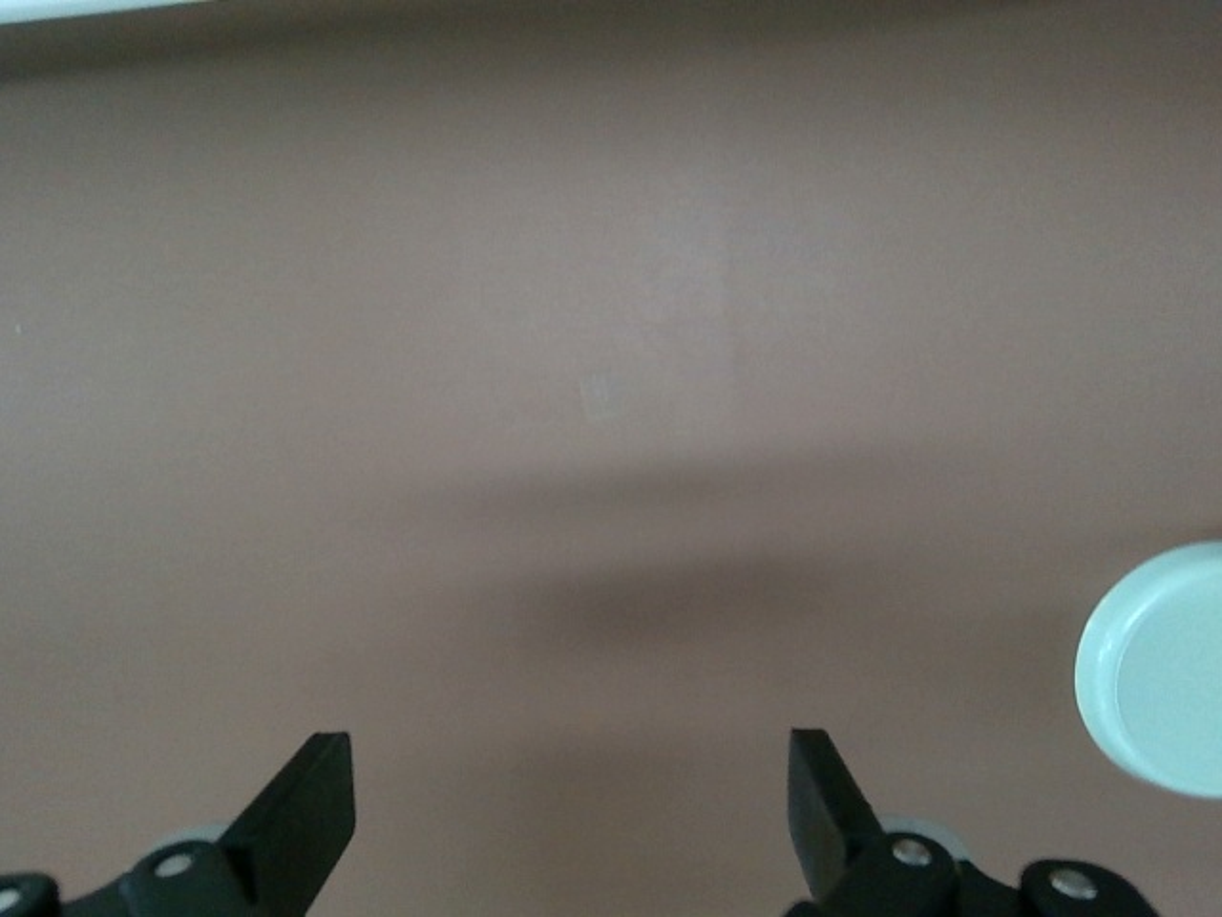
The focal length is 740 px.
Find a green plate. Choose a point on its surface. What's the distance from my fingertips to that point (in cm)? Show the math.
Where the fingertips would meet: pixel (570, 746), depth ≈ 16.4 cm
Green plate: pixel (1167, 669), depth ≈ 48.5 cm
Forward = object depth - fingertip depth = 48.5 - 16.4 = 32.1 cm
Right of the fingertips ≈ 37.4 cm
Down from the fingertips ≈ 7.2 cm
Straight-line distance = √(forward² + right² + down²) = √(32.1² + 37.4² + 7.2²) = 49.8 cm
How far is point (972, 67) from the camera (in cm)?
46.7
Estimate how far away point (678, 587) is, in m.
0.522
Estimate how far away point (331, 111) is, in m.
0.497
